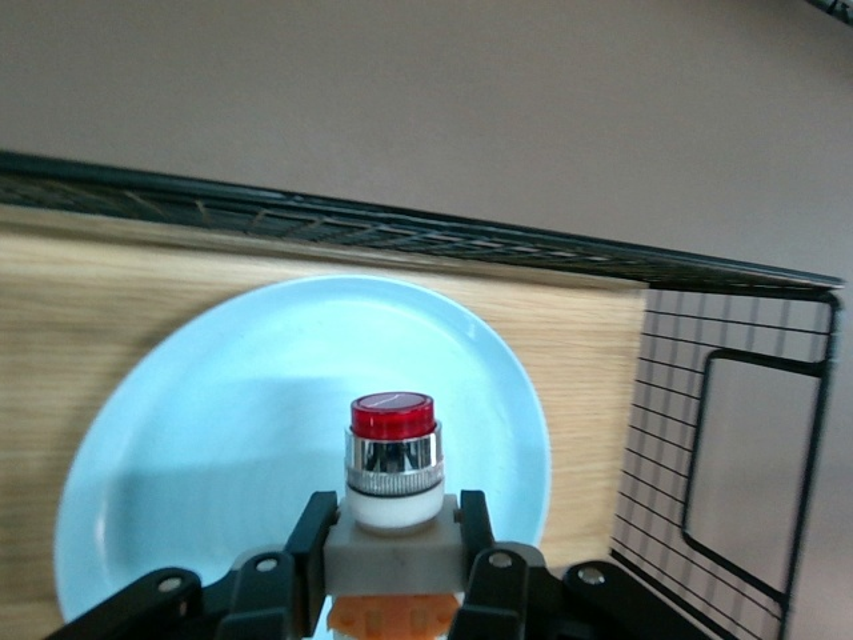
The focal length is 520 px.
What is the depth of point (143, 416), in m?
0.21
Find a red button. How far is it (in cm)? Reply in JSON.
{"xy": [395, 414], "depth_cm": 14.0}
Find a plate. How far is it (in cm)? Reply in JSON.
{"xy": [200, 466], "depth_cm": 22.8}
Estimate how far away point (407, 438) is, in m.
0.14
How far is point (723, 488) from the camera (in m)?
0.51
